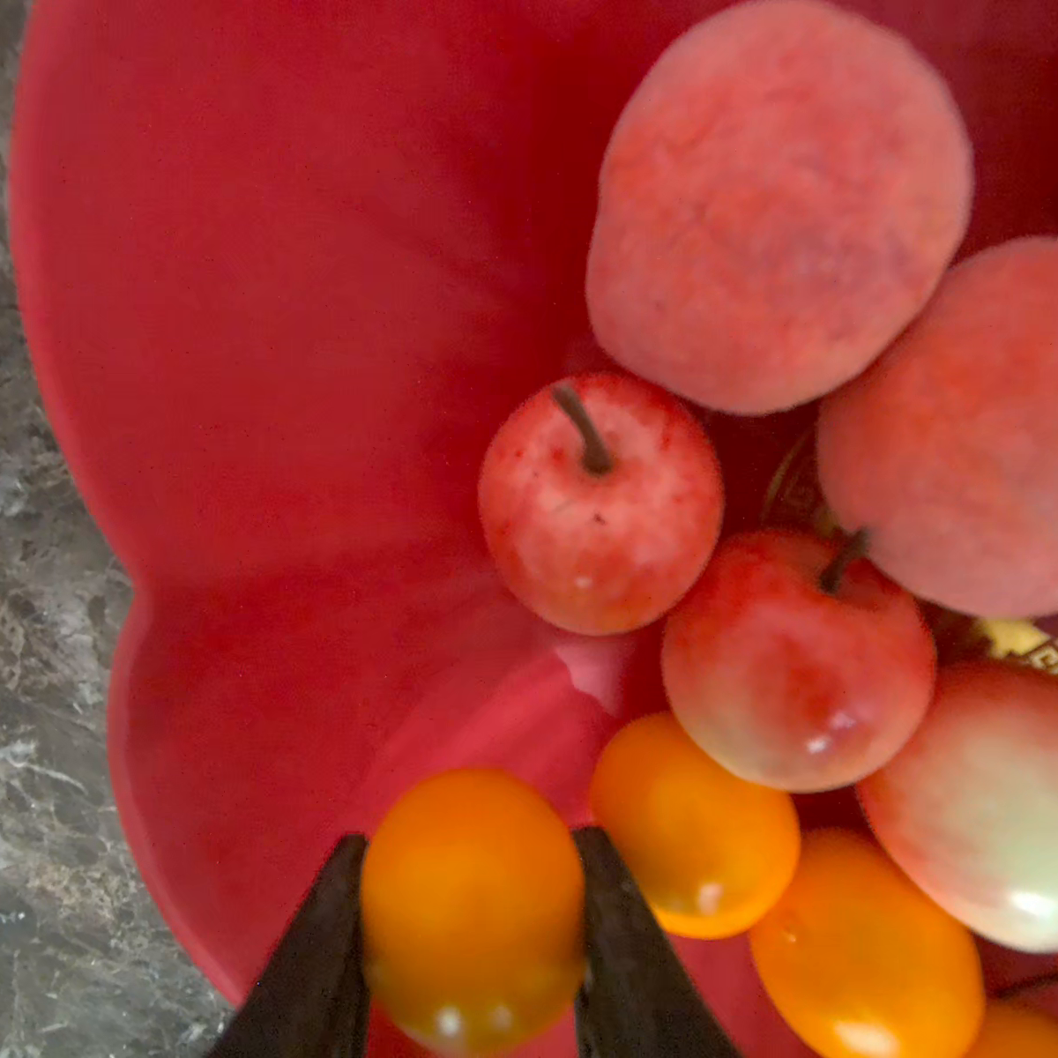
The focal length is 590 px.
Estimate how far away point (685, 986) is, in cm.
6.4
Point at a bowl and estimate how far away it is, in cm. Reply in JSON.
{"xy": [270, 364], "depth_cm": 7.9}
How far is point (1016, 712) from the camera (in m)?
0.079
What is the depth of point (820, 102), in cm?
5.6
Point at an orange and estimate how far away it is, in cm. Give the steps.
Pixel: (473, 909)
Edges: (362, 914), (582, 911)
Size in pixels = √((582 − 362)² + (914 − 911)²) = 220 px
Physical size ≈ 2.8 cm
Depth = focal length × physical size ÷ size in pixels = 590 × 2.8 ÷ 220 = 7.5 cm
